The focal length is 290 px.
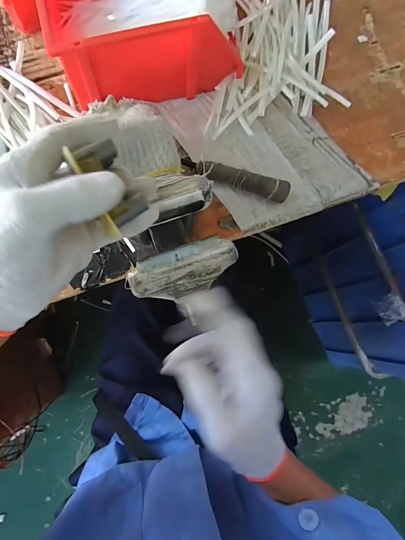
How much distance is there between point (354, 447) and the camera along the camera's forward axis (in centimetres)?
117.0

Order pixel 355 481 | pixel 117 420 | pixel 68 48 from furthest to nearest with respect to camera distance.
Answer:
pixel 355 481, pixel 117 420, pixel 68 48

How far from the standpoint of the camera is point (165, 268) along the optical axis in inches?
10.59

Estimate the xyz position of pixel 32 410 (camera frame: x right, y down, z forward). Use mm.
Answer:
(-512, 423, 800)

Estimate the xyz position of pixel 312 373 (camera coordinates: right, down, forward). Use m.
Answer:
(0.433, 0.421, 1.195)

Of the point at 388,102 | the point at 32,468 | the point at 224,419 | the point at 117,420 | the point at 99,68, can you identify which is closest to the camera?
the point at 224,419

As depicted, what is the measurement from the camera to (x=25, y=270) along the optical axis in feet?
0.526

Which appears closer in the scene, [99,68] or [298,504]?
[298,504]

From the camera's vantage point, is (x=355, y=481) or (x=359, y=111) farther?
(x=355, y=481)

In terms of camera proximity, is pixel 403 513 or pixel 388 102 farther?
pixel 403 513

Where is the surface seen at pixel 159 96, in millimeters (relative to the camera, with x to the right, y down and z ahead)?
(-68, -260, 440)

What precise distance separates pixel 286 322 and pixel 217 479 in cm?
93.2

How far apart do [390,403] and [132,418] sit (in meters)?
1.202

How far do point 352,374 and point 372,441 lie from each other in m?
0.263

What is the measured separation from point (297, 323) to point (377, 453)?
589 millimetres

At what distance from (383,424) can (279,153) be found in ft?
4.150

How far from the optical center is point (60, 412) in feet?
3.354

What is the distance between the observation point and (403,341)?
77.3 centimetres

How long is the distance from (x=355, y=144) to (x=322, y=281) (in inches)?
25.23

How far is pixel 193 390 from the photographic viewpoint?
0.254 metres

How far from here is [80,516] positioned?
284 mm

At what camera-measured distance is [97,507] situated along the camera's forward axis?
299 millimetres

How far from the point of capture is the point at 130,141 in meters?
0.305
